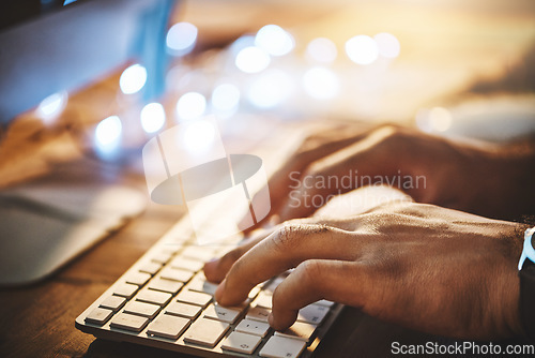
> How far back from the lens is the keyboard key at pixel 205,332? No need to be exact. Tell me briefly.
Close to 30 cm.
